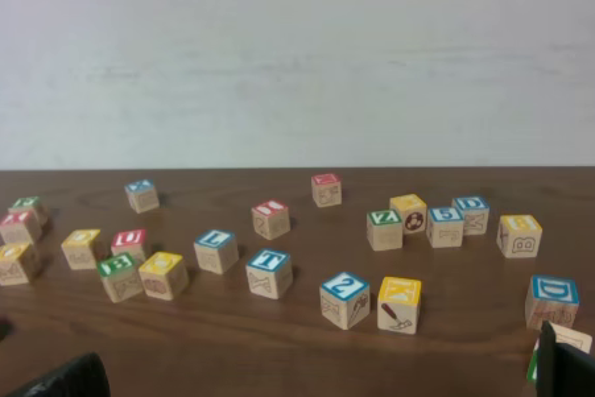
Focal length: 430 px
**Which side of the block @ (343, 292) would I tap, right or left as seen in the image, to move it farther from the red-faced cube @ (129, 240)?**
Left.

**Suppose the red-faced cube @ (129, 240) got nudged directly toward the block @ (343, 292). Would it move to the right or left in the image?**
Right.

